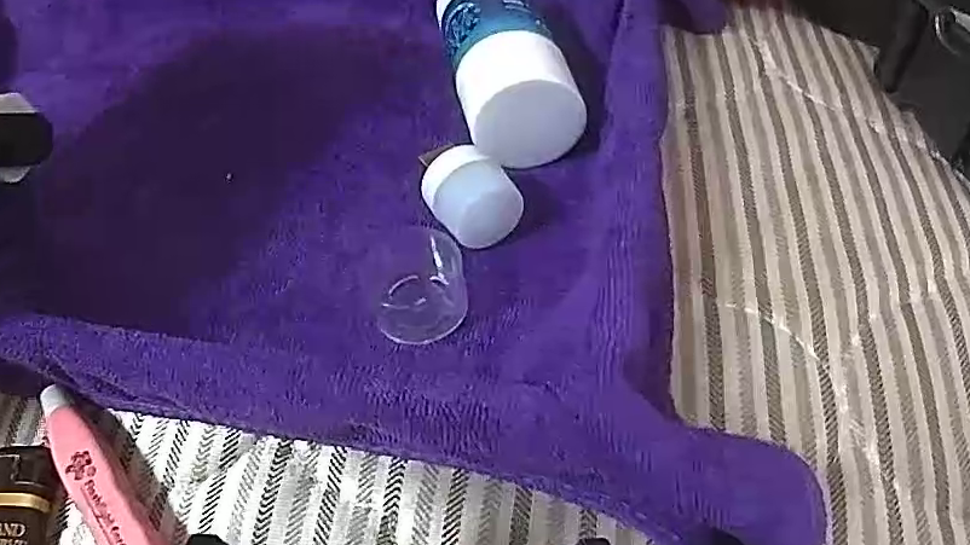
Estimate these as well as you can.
Q: Suppose the picture is rotated 270 degrees counterclockwise. Is the pink tube then in the bottom or top half?
[A] bottom
[B] top
A: [B]
Q: Cropping in from just one edge, from which edge, bottom or top, would the pink tube survive longer than the blue-and-white bottle at (503, 56)?
[A] top
[B] bottom
A: [A]
Q: Suppose a fan blew on the pink tube from the side that faces away from the centre of the picture. Which way would it get pushed, right or left?
[A] right
[B] left
A: [A]
